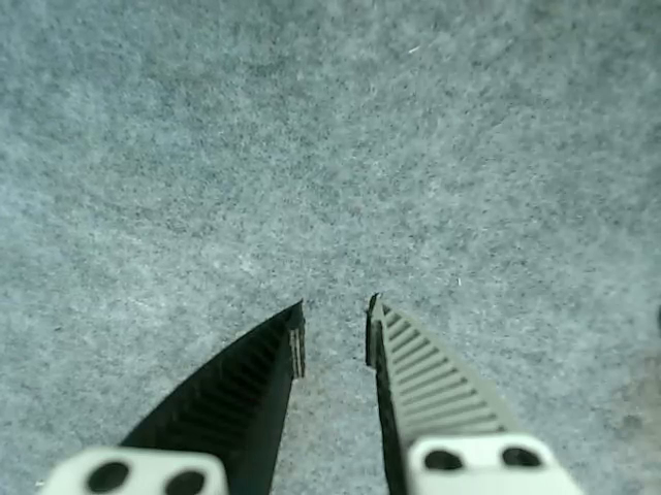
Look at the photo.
measured distance the grey mat @ (310, 124) to point (572, 279) = 9.8 cm
the grey mat @ (310, 124) observed depth = 13.5 cm
viewer distance to point (572, 279) = 15.2 cm
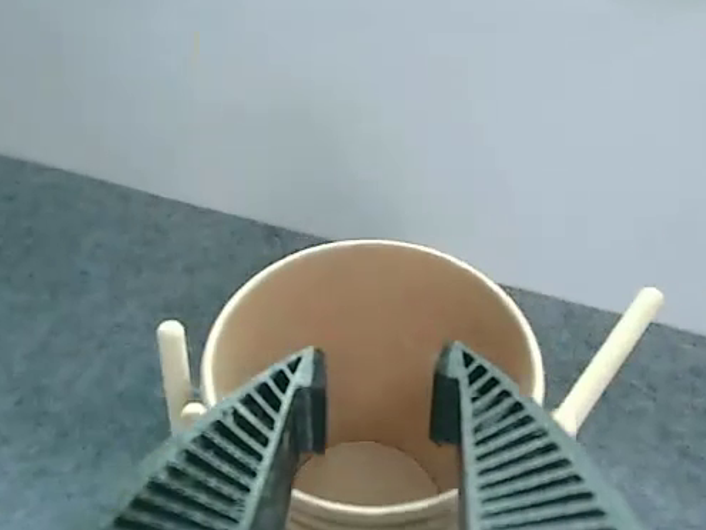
measured distance point (274, 210) to point (268, 106) = 8.4 cm
point (268, 106) observed depth = 42.5 cm
viewer distance to point (220, 36) = 41.1 cm
